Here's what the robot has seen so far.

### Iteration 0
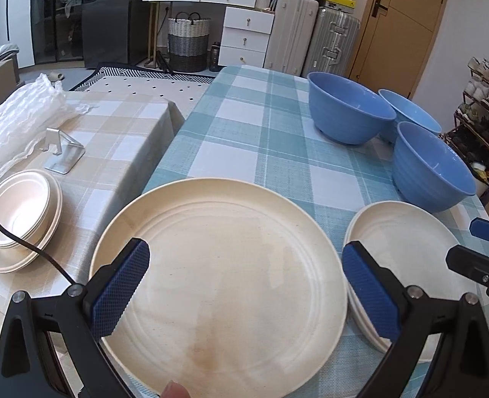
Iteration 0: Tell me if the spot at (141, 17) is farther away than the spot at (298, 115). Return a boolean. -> True
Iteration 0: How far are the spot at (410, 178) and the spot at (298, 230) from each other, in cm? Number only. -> 21

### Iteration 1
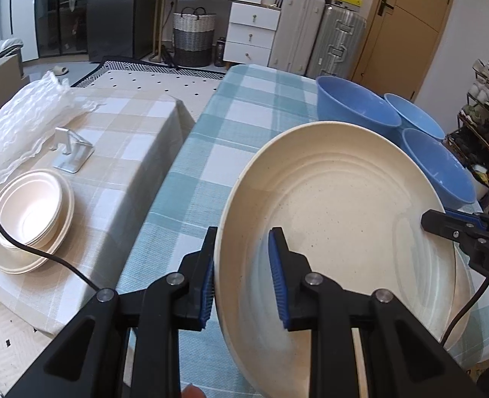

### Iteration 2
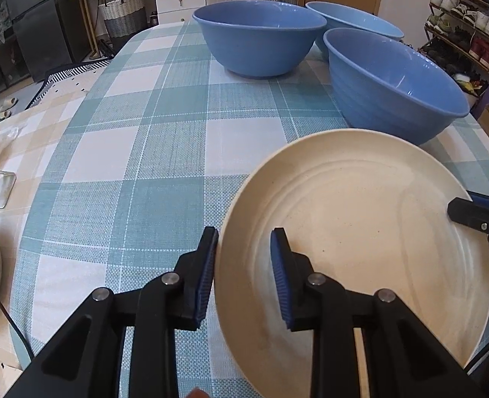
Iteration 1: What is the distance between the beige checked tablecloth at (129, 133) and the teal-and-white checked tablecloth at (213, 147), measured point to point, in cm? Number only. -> 29
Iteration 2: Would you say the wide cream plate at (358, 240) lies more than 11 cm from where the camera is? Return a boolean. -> True
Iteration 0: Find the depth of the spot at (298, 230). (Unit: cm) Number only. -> 25
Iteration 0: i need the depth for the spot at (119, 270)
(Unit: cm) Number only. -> 8
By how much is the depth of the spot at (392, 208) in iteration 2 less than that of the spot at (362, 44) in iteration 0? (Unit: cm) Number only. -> 181
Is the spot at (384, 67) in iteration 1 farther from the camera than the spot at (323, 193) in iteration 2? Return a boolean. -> True
